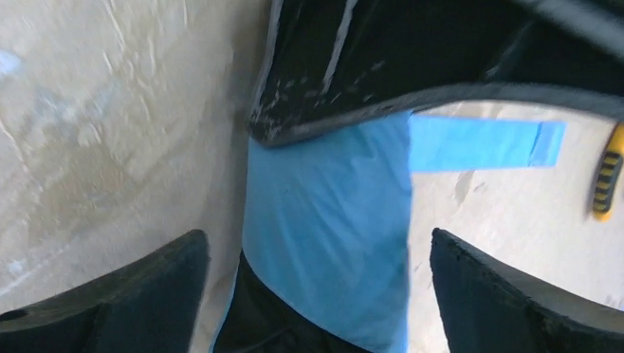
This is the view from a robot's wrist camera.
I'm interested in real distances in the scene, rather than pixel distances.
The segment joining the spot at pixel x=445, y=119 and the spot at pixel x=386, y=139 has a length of 10.8 cm.
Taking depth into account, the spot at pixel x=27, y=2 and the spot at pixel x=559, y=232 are 38.0 cm apart.
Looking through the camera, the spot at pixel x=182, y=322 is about 10.4 cm away.
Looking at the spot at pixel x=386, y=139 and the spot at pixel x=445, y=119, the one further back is the spot at pixel x=445, y=119.
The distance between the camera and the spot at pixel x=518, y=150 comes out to 27.4 cm.
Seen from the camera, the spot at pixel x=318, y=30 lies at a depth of 12.2 cm.
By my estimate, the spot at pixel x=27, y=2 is 12.4 cm from the camera.
